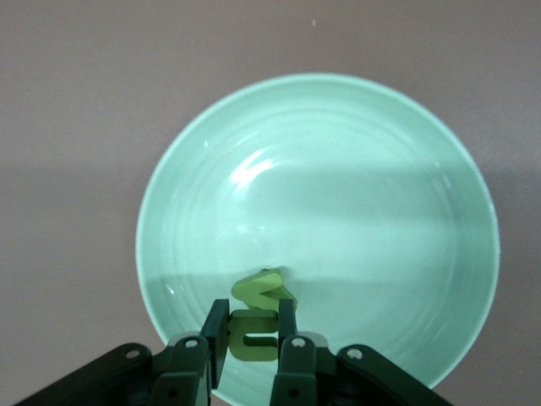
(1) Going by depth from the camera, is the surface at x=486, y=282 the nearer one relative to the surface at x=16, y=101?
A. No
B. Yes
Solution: B
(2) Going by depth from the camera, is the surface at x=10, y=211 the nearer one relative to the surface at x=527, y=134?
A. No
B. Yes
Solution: A
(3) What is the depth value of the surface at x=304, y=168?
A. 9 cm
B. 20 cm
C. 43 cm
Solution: B
